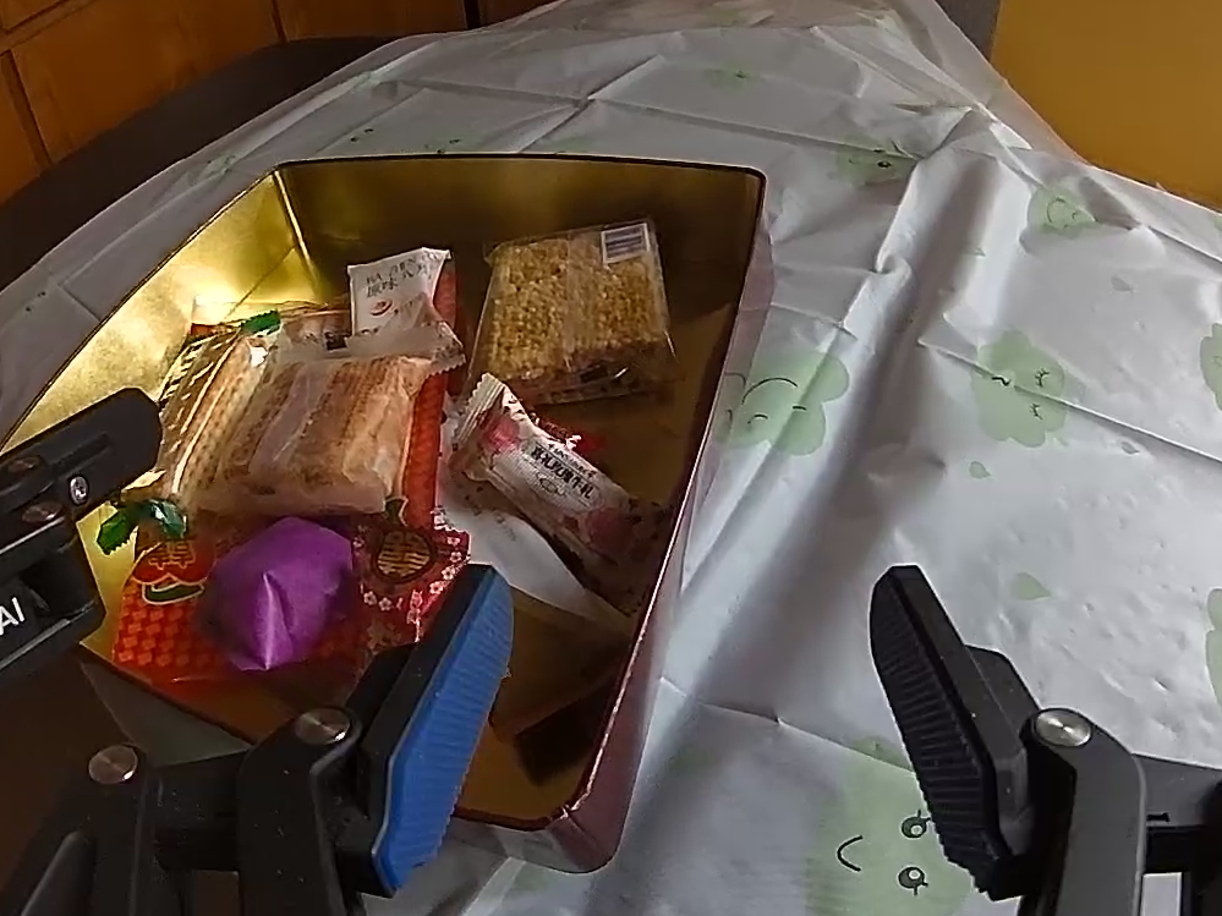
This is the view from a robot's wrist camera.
Relative to the white cloth at (1150, 437), where is the packet at (573, 314) along the camera's left/right, up/down and forward/back axes? -> left: 23.5 cm, then up: 4.9 cm, then forward: 2.0 cm
Is the packet wider than 18 cm in width? (yes/no) -> no
